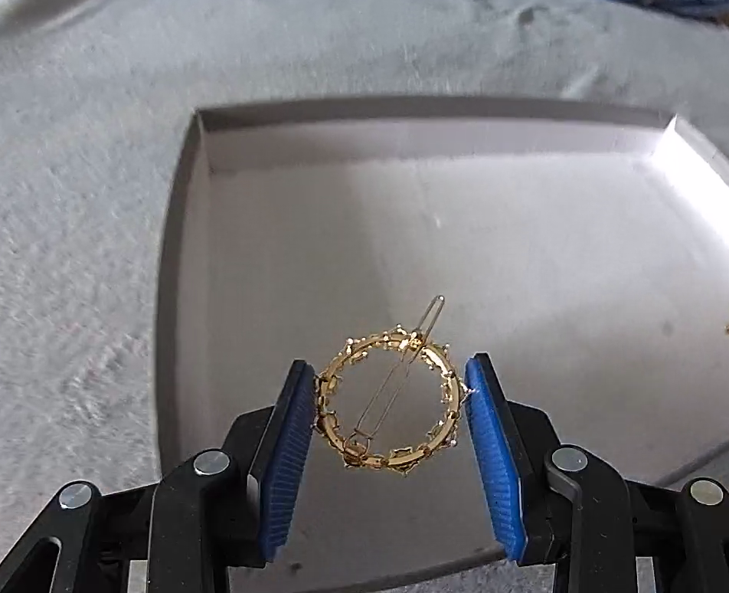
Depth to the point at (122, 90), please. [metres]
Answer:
0.255 metres
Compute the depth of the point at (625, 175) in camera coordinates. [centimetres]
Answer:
24.2 centimetres
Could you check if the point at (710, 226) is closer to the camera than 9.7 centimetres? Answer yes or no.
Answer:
no
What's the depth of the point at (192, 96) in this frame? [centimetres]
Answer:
25.5 centimetres
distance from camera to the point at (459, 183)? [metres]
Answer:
0.225 metres
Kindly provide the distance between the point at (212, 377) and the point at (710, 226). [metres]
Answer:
0.275 metres
